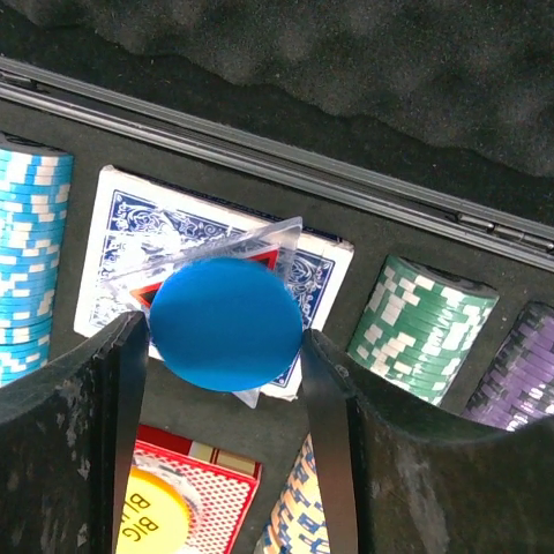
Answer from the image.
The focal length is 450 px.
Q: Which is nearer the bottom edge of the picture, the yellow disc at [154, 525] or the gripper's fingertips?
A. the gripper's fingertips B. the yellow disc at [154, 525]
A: B
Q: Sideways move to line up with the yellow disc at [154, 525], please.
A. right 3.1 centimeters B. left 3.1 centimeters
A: B
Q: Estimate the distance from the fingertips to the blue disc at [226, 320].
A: 1.0 centimeters
